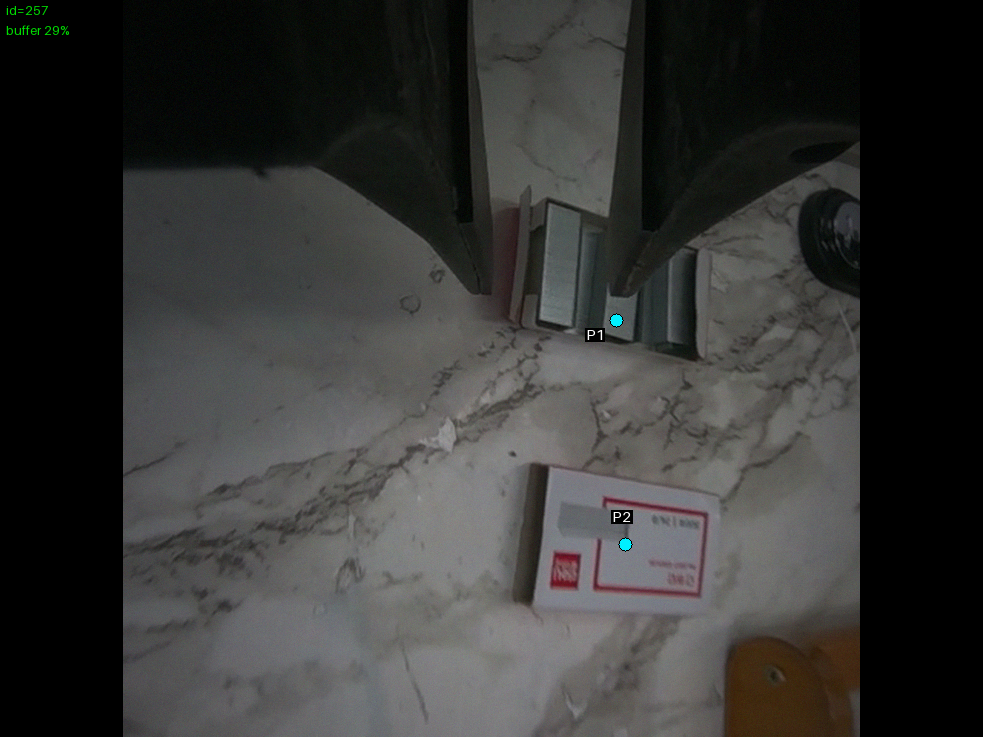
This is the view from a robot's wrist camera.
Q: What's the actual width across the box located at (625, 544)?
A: 3.9 cm.
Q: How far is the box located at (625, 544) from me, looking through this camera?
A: 19.9 cm.
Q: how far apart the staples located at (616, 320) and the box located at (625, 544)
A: 6.8 cm.
